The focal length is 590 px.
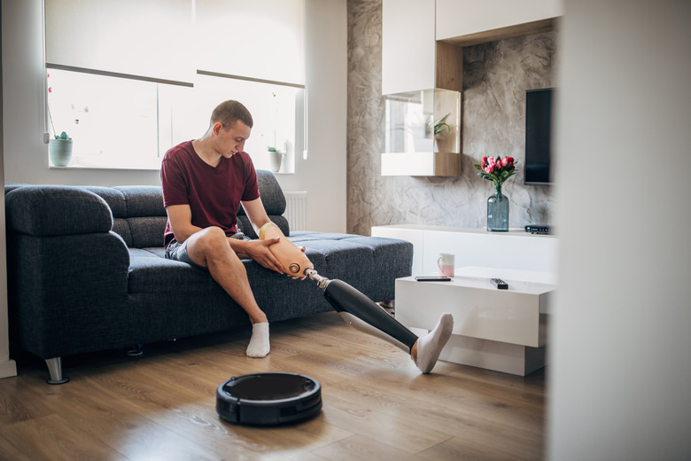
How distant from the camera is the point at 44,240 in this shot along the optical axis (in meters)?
2.03

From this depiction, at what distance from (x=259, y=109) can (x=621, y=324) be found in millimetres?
4422

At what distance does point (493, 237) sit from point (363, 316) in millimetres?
1790

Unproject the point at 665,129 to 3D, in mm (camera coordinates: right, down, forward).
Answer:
(231, -72, 424)

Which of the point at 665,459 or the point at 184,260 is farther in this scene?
the point at 184,260

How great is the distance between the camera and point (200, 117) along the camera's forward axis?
4.17 meters

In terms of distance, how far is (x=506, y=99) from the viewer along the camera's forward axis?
13.6 ft

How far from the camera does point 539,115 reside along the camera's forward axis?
155 inches

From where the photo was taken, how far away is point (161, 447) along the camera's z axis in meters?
1.52

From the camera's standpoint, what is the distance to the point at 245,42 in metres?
4.38

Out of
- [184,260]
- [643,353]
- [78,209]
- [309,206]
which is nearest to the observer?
[643,353]

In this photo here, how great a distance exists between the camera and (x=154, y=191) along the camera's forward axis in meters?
3.22

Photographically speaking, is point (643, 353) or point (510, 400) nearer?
point (643, 353)

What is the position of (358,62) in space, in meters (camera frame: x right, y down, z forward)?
(0.11, -1.44, 5.04)

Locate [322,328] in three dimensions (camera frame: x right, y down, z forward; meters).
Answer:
(-0.11, 0.50, 2.98)

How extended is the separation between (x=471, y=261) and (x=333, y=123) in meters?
1.87

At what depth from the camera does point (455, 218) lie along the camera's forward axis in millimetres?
4469

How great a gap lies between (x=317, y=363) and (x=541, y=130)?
246 centimetres

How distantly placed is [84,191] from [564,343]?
6.66 feet

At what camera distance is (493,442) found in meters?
1.54

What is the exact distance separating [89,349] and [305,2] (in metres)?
3.53

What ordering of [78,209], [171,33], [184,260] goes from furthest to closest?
[171,33] → [184,260] → [78,209]

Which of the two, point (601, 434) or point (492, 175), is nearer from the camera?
point (601, 434)
